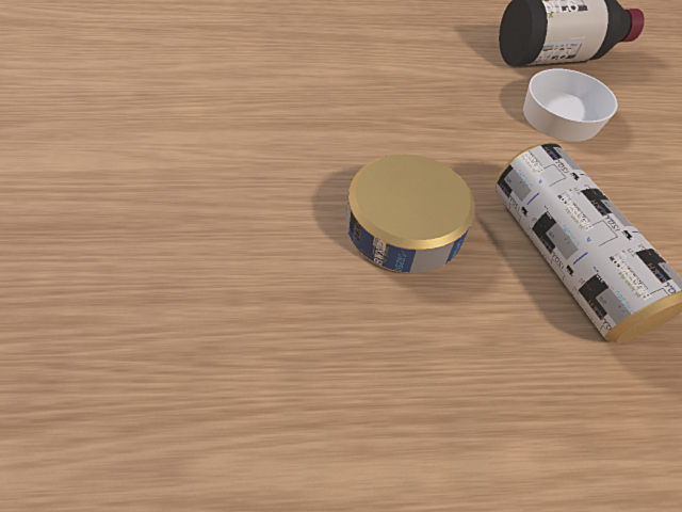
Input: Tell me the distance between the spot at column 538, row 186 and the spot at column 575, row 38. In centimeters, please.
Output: approximately 21.9cm
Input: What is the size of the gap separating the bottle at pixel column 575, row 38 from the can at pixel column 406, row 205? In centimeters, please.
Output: approximately 18.7cm
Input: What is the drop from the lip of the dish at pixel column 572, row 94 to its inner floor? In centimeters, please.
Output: approximately 2.1cm
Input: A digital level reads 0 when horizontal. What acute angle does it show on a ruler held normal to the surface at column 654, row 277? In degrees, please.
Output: approximately 82 degrees
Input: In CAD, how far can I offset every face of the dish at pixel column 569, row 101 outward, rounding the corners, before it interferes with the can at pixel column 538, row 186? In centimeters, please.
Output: approximately 6.3cm
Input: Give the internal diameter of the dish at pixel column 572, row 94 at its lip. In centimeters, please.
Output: approximately 7.2cm
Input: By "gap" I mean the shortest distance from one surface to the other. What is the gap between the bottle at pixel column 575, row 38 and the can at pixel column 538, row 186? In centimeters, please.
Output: approximately 14.7cm
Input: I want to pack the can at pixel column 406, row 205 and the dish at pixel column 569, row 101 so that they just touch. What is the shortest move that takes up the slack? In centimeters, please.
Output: approximately 12.6cm
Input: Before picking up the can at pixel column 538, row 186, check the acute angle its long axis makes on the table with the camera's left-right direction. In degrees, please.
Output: approximately 70 degrees
